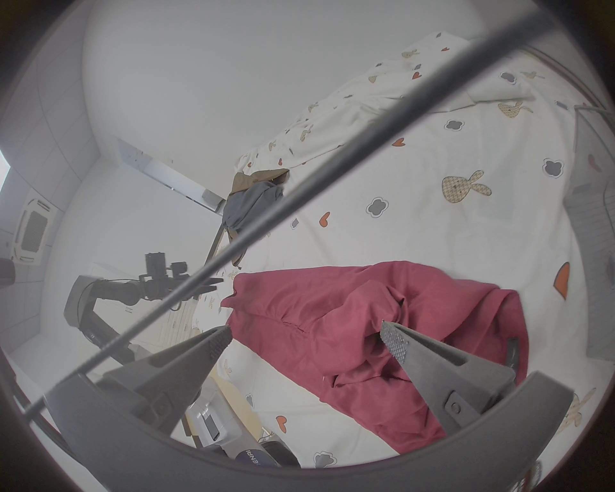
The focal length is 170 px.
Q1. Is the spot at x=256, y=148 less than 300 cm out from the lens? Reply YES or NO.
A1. YES

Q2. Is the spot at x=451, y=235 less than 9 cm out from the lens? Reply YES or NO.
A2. NO

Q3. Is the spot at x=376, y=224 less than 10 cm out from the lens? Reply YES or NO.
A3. NO

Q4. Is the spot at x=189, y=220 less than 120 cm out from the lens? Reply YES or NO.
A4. NO

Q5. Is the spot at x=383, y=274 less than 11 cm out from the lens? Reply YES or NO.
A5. NO

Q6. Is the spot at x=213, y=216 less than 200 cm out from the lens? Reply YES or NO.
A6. NO

